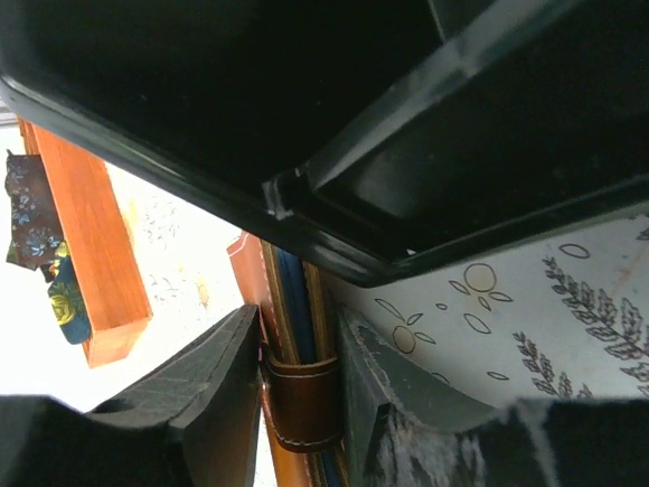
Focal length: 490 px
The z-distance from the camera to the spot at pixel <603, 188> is 5 cm.
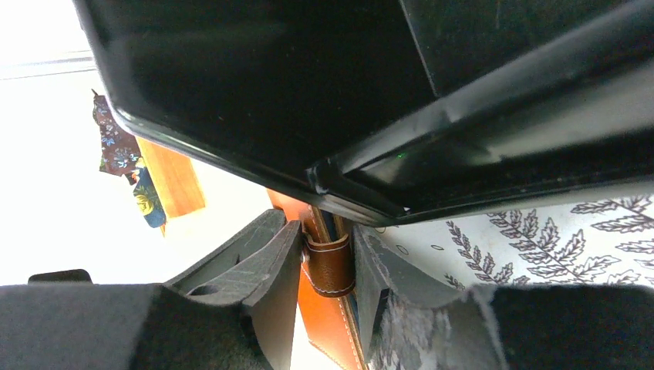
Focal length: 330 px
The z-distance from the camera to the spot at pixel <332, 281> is 13 cm.
